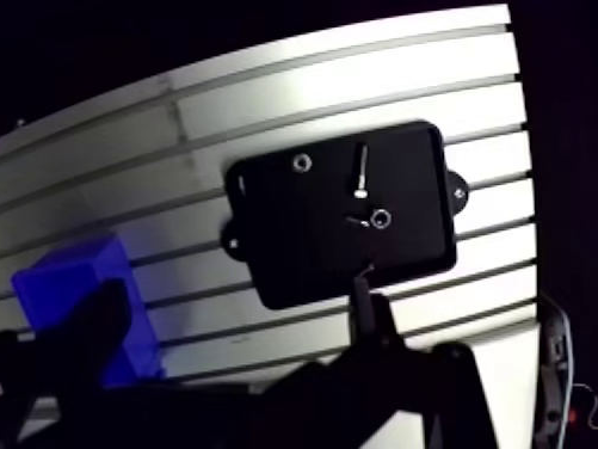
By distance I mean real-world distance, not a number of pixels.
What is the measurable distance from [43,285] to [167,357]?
0.533 ft

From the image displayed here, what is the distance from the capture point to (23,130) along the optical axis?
1.333 ft

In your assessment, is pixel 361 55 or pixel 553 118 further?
pixel 553 118

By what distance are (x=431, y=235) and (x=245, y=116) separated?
0.21 meters

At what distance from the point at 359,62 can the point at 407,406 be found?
0.34 m

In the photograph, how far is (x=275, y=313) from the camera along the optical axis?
472 mm

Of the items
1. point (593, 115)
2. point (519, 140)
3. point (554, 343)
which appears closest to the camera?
point (519, 140)

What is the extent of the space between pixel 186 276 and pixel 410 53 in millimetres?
309

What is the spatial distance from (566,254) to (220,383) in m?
1.43

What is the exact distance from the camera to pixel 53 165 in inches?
16.53

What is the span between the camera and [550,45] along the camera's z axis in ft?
4.04

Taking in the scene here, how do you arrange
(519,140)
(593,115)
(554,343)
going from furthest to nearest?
(593,115) → (554,343) → (519,140)

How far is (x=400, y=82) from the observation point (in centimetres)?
39.8

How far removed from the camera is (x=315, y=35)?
38.6 centimetres

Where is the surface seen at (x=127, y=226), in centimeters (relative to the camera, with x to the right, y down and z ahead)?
(-17.5, 0.1, 44.3)

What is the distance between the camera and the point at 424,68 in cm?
39.3

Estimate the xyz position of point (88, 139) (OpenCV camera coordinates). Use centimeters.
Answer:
(-20.7, -8.5, 41.2)

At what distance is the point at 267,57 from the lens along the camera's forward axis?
0.39m

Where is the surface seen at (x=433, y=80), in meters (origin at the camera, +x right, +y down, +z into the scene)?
(0.124, -0.134, 0.396)

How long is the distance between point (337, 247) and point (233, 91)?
17.8 cm

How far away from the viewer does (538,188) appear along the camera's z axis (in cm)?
138.0

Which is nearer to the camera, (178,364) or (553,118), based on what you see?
(178,364)

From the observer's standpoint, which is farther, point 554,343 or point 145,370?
point 554,343
